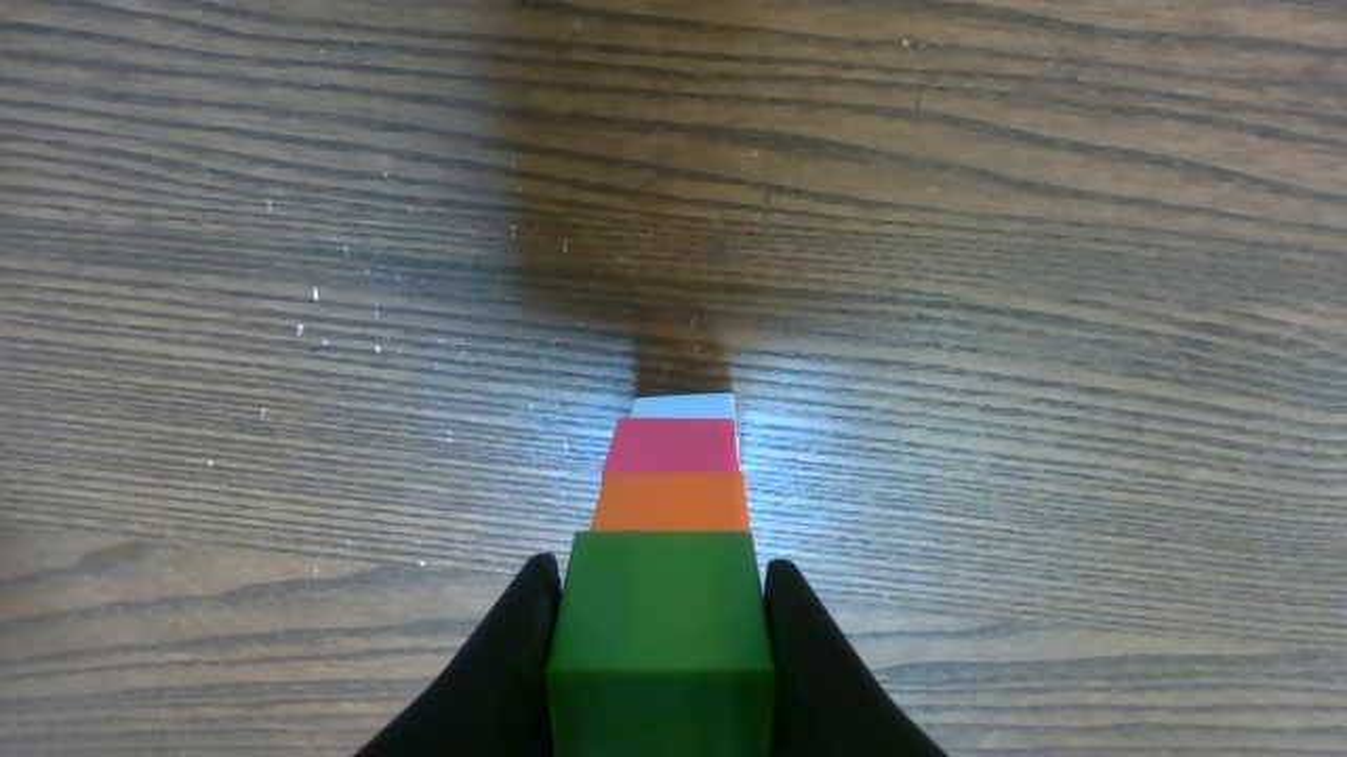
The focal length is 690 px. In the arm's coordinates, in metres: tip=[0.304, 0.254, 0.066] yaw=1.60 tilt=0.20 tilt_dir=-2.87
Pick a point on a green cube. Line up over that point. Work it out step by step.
Green cube: pixel (657, 612)
Where the gripper would land: (672, 597)
Error right in the picture ≈ -0.002 m
Error up in the picture ≈ 0.009 m (as if seen from straight overhead; perspective puts the point's pixel below the landing spot)
Picture right, in the arm's axes = (cos(yaw), sin(yaw)) = (cos(1.60), sin(1.60)) = (-0.029, 1.000)
Picture up, in the arm's axes = (-sin(yaw), cos(yaw)) = (-1.000, -0.029)
Move = error right × picture right + error up × picture up = -0.002 × (-0.029, 1.000) + 0.009 × (-1.000, -0.029) = (-0.009, -0.002) m
New position = tip + move = (0.304, 0.254) + (-0.009, -0.002) = (0.295, 0.252) m
Distance to move = √((-0.009)² + (-0.002)²) = 0.009 m
Already lined up (within 0.02 m)? 0.009 < 0.02, so yes
